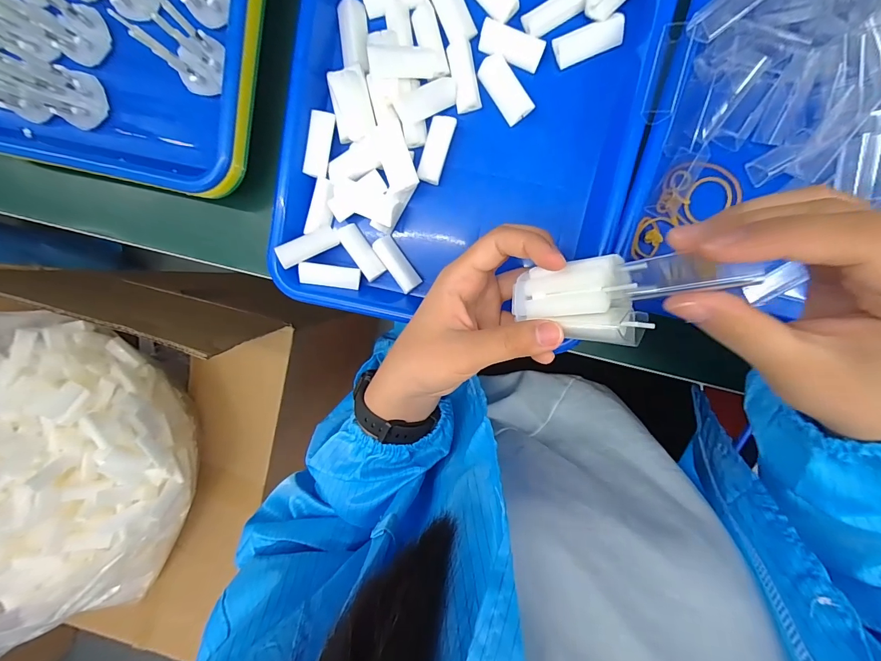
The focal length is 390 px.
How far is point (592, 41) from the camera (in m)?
0.270
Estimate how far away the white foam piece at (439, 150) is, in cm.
29.2
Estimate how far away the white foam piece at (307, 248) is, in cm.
29.9
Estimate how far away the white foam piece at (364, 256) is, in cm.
30.7
